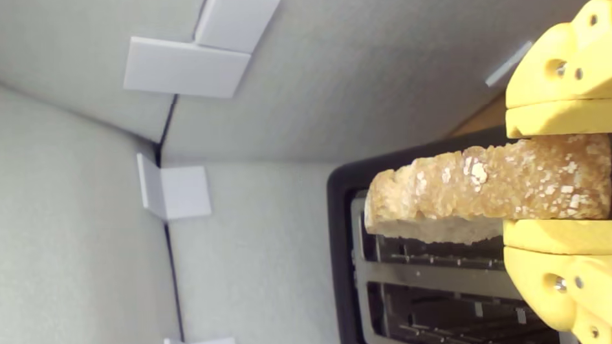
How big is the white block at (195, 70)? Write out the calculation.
True size ≈ 12.0 cm
Endpoints: (128, 62), (241, 76)
Size in the image = sqrt((241 - 128)^2 + (76 - 62)^2) = 114 px
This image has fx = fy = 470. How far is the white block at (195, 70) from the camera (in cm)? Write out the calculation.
Depth = focal length * true size / size in the image = 470 * 12.0 / 114 = 49.5 cm
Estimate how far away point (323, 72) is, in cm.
53.9
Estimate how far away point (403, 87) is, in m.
0.588
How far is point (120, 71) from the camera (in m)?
0.490
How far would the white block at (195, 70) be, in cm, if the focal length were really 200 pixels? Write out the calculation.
Depth = focal length * true size / size in the image = 200 * 12.0 / 114 = 21.1 cm
